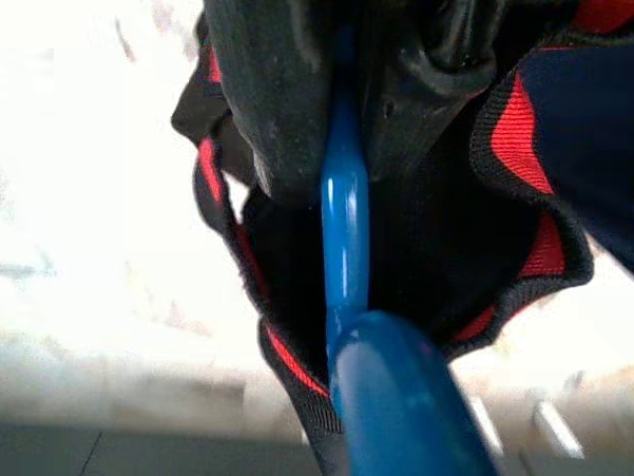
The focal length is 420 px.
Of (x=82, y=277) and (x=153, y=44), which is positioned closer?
(x=153, y=44)

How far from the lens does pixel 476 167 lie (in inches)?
3.45

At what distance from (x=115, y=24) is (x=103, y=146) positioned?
19.7 centimetres

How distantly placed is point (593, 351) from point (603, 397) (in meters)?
0.17

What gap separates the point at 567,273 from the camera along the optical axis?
0.275ft

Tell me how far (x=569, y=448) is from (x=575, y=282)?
1.04 metres

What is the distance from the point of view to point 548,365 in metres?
1.00

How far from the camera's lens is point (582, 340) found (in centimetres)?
97.3

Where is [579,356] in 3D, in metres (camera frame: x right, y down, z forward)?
(0.634, 0.285, 0.994)

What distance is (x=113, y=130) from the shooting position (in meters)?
0.72

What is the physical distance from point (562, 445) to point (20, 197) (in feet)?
3.96

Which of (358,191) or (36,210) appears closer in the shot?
(358,191)

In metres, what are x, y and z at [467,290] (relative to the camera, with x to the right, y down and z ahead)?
(0.035, 0.012, 0.097)

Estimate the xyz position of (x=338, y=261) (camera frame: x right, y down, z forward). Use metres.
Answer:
(0.004, 0.004, 0.080)

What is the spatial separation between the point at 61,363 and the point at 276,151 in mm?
1071

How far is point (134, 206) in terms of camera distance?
78.9 cm

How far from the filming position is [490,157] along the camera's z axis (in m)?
0.08

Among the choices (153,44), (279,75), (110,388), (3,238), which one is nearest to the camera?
(279,75)

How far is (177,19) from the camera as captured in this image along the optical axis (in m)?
0.65

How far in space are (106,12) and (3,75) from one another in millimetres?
202

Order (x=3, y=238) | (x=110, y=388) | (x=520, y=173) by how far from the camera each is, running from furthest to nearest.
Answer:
(x=110, y=388) → (x=3, y=238) → (x=520, y=173)

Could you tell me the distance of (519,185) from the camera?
85 mm

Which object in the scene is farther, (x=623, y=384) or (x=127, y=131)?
(x=623, y=384)
